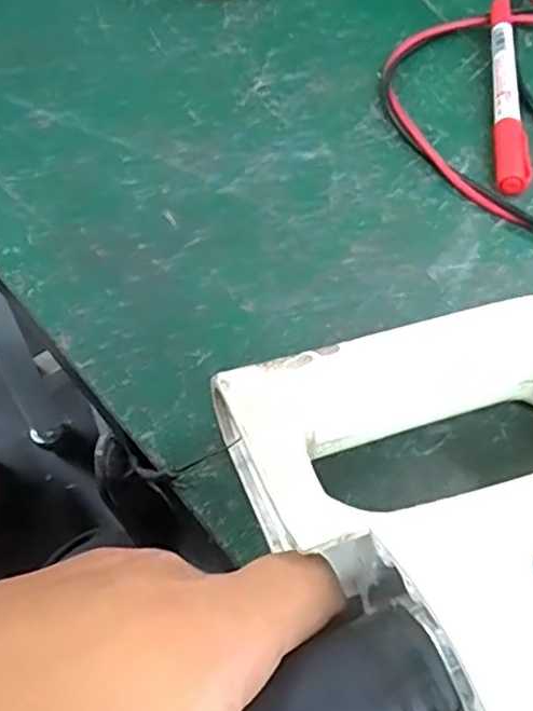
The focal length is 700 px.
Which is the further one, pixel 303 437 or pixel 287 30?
pixel 287 30

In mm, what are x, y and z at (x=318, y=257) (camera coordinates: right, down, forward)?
(21, -40, 284)

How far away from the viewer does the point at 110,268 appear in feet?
0.92

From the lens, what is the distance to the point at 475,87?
0.36 meters

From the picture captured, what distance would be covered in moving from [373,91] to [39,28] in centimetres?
19.3

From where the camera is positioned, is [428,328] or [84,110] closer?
[428,328]

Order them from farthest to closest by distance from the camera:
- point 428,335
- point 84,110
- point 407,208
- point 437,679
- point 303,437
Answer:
point 84,110 > point 407,208 > point 428,335 > point 303,437 > point 437,679

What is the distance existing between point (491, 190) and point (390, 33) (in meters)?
0.12

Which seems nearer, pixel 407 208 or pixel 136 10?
pixel 407 208

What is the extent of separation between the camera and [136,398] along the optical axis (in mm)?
243

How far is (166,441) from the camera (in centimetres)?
23.3

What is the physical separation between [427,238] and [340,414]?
0.12 m

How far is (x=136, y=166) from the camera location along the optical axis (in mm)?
314

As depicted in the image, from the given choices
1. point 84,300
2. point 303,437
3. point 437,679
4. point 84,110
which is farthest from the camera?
point 84,110

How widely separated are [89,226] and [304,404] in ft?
0.47

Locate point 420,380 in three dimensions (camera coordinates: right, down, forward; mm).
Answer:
(48, 8, 219)

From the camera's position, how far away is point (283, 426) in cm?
19.7

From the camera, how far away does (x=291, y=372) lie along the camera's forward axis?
20.8 centimetres

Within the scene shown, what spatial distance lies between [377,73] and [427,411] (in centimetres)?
21.4

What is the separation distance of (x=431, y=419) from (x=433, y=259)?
0.09 m

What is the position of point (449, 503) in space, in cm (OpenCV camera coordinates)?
(4.5, 3.6, 17.2)

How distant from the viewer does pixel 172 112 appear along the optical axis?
0.34 meters

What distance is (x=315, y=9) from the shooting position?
39.7 centimetres
